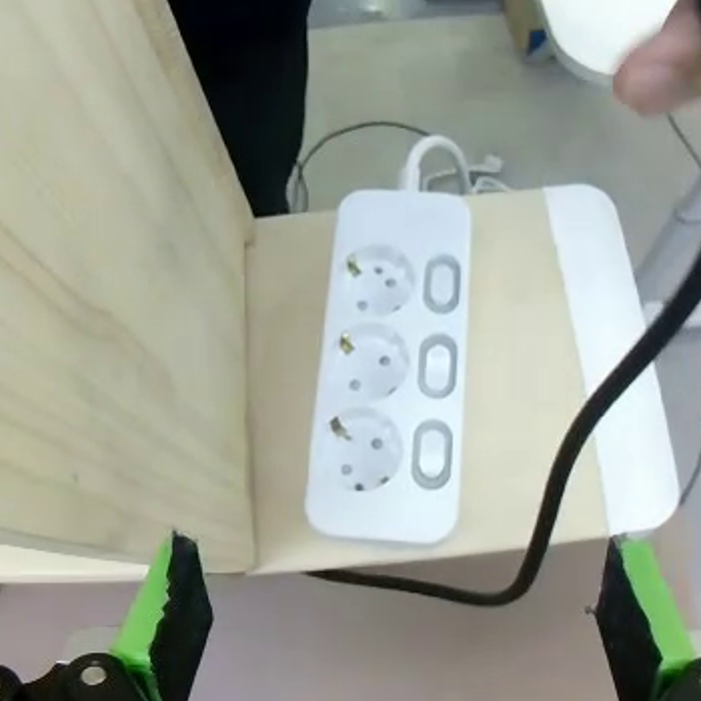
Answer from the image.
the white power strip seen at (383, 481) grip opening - 6.9 centimetres
